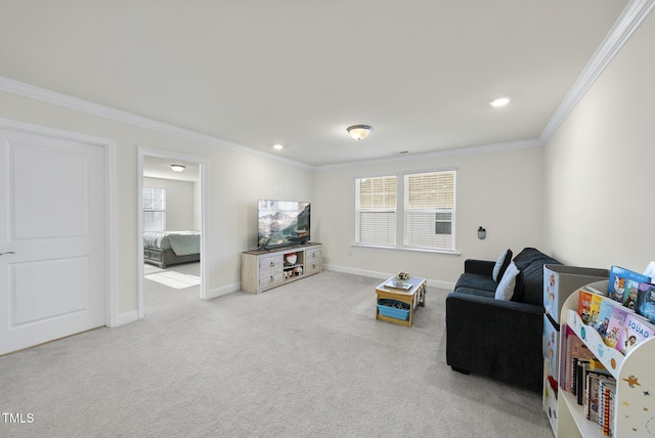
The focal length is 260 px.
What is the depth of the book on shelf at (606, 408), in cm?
113.8
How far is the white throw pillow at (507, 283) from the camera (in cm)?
221.7
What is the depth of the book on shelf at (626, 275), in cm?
123.2
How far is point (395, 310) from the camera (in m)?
3.238
